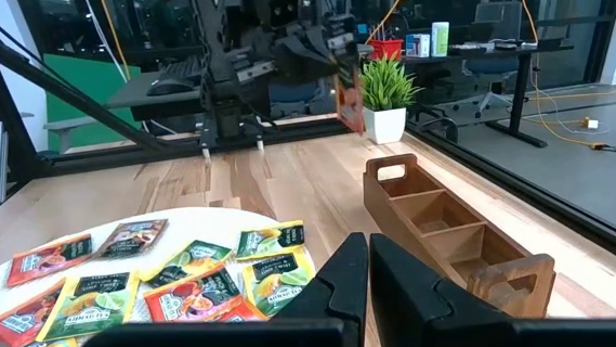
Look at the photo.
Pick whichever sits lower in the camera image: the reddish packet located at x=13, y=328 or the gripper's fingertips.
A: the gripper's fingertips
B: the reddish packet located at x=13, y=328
B
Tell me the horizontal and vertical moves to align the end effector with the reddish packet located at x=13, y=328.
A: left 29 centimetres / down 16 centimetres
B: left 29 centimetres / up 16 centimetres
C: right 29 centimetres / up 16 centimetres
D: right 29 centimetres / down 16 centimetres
A
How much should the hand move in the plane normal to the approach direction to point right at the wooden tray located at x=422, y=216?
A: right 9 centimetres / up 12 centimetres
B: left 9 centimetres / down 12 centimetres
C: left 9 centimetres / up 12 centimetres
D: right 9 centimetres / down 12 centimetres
D
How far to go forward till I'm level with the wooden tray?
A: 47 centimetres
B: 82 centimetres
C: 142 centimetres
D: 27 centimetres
D
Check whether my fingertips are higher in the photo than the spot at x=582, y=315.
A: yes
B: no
A
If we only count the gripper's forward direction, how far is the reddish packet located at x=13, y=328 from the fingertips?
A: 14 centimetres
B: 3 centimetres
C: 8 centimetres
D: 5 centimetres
A
